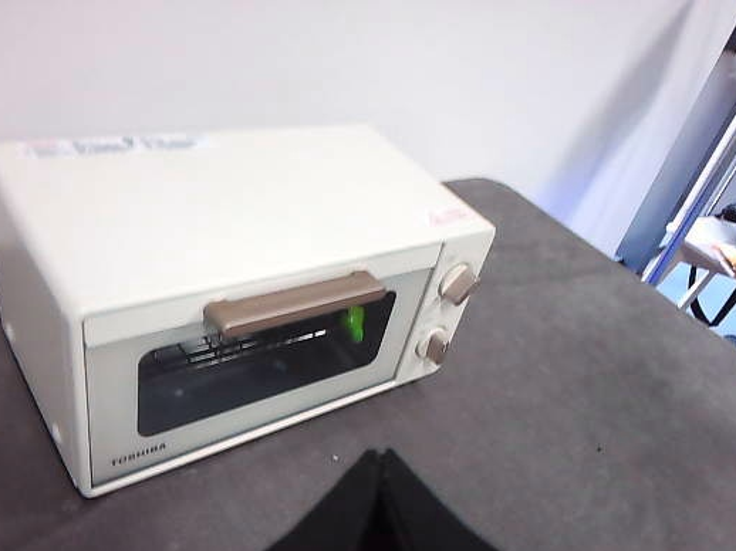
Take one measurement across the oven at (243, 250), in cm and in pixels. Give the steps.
Real size ≈ 26.7 cm
Edges: (229, 133), (265, 433)
Size in pixels = √((265 − 229)² + (433 − 133)²) = 302 px
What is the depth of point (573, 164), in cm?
133.7
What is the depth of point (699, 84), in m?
1.44
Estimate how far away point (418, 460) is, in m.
0.61
